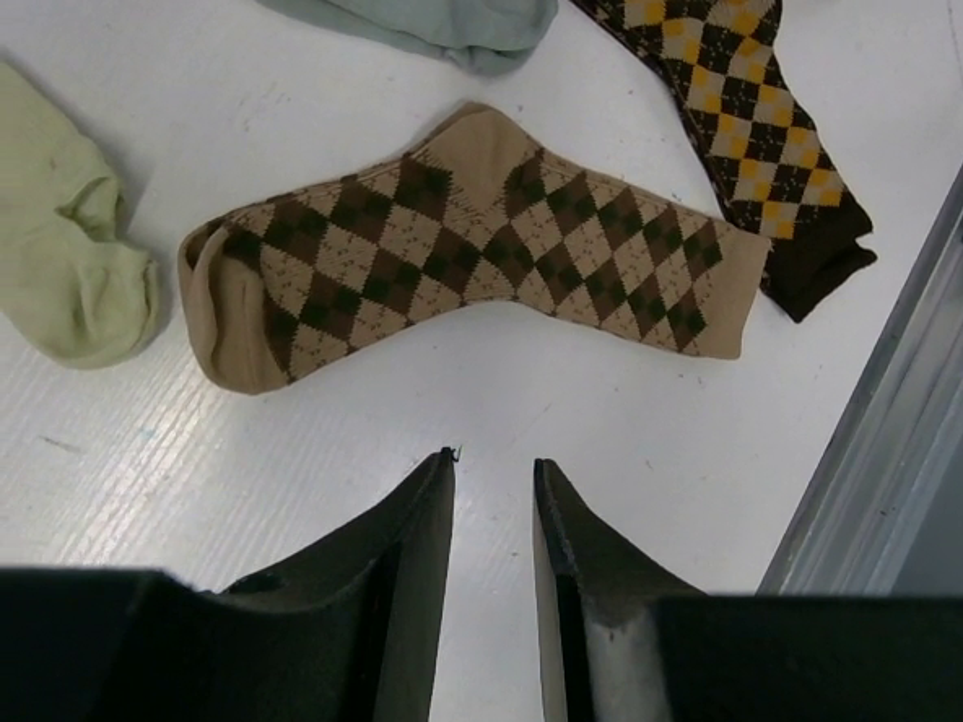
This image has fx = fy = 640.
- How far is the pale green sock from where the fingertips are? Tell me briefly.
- Distance from the claw tips to the pale green sock is estimated at 212 mm.
